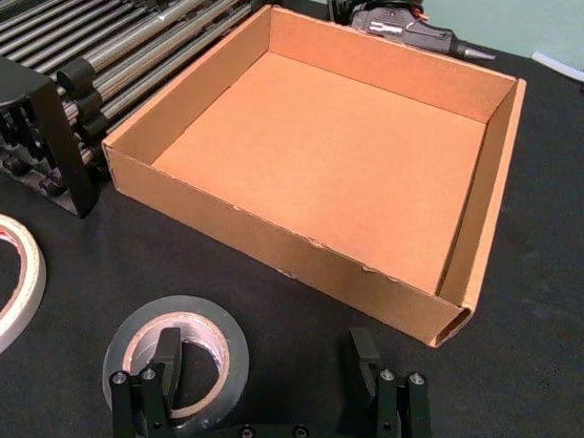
Measured across, the brown box comes to 20.3 centimeters.
Given the silver tape @ (x=227, y=340) and the brown box, the farther one from the lens is the brown box.
From the viewpoint of this photo, the white tape @ (x=28, y=272) is 20.5 centimeters away.
